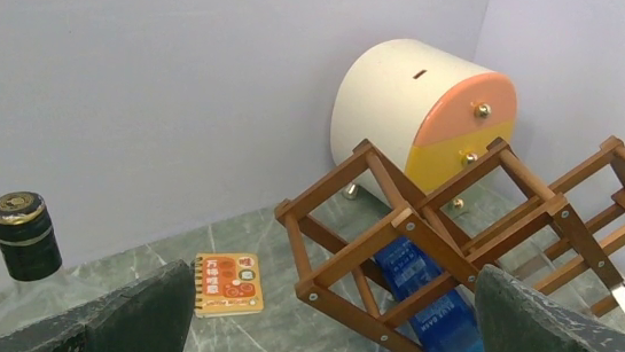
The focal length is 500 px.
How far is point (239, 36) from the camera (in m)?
0.610
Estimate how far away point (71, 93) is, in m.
0.526
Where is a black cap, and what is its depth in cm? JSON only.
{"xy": [21, 224], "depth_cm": 27.4}
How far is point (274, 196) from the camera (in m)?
0.781
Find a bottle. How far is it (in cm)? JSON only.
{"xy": [48, 291], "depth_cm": 30.5}
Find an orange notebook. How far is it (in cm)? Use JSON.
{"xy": [227, 272], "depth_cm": 63.8}
